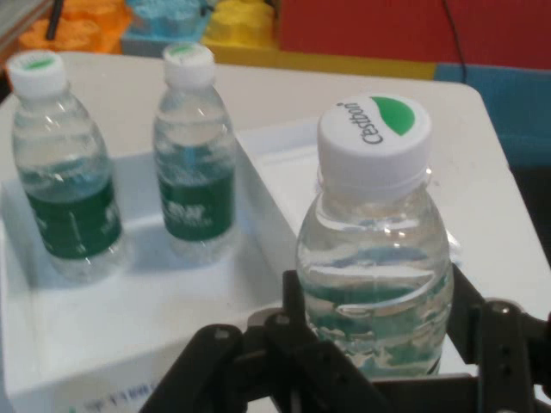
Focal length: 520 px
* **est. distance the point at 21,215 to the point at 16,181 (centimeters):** 3.5
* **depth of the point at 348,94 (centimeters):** 69.8
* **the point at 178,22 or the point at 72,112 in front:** point at 72,112
